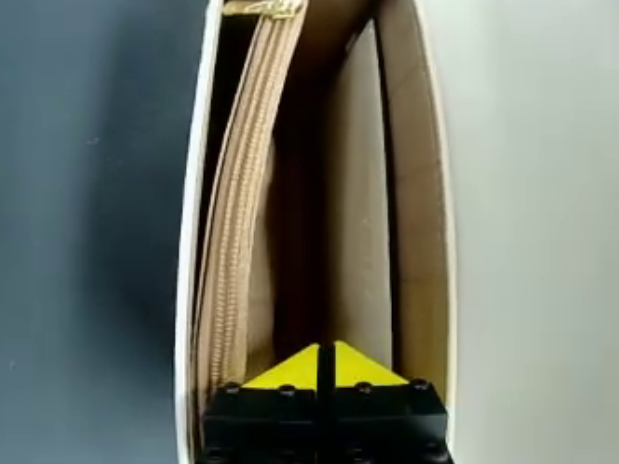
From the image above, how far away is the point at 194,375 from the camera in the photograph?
91 millimetres

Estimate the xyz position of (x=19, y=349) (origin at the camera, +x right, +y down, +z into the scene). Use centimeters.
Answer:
(-13.4, 5.7, 14.1)

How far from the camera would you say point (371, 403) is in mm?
74

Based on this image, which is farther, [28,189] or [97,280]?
[97,280]

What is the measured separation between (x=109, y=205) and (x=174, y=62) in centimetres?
8.6

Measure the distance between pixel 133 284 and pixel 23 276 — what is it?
57 mm

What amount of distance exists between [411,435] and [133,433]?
0.564ft

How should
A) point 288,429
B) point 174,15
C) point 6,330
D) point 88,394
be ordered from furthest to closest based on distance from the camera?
point 174,15
point 88,394
point 6,330
point 288,429

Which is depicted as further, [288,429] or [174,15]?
[174,15]

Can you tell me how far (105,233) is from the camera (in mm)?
173

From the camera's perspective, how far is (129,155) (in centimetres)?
18.0

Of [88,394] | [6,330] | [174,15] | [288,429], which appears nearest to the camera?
[288,429]

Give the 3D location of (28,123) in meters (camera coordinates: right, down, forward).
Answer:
(-0.131, -0.047, 0.145)

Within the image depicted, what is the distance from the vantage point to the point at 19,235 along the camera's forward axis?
144mm

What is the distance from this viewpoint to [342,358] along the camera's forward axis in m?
0.10

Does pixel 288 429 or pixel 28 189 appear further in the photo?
pixel 28 189

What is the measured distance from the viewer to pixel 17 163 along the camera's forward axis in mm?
143

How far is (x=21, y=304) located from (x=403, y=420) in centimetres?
16.7

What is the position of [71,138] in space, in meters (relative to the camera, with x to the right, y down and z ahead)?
(-0.114, -0.042, 0.160)

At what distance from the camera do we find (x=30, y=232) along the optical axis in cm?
14.8

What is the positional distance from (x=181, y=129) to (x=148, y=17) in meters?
0.07

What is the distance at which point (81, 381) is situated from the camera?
0.528 feet

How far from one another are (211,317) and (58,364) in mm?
121
